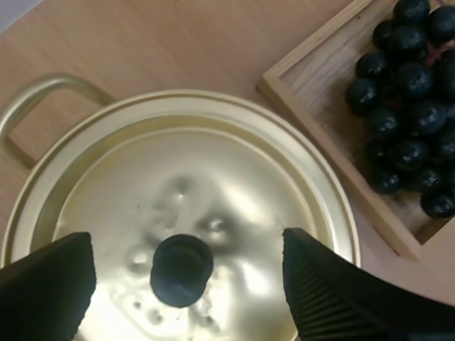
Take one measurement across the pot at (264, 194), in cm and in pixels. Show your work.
True span ≈ 16.8 cm
Edge pixels: (8, 224), (354, 224)
Apparent span = 354 - 8 = 346 px
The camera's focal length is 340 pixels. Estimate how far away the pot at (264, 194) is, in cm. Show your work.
Distance from the camera = focal length * true span / apparent span = 340 * 16.8 / 346 = 16.5 cm
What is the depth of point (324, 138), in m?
0.219
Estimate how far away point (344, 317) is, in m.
0.070
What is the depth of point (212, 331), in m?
0.160
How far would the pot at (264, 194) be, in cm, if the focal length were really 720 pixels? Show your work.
Distance from the camera = focal length * true span / apparent span = 720 * 16.8 / 346 = 35.0 cm
